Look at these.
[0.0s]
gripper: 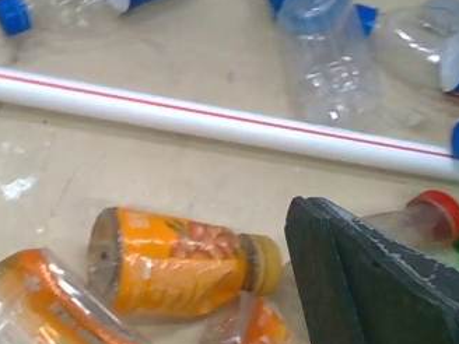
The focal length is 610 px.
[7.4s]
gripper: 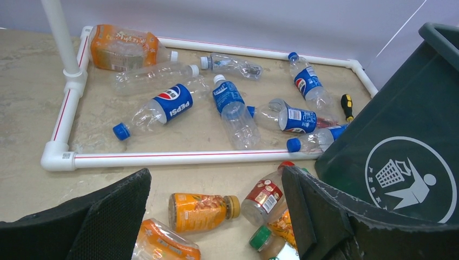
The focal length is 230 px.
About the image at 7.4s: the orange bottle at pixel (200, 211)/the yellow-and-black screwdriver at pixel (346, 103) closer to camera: the orange bottle
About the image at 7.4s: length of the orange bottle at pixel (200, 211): 0.12 m
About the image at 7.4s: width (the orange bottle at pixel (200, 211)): 0.06 m
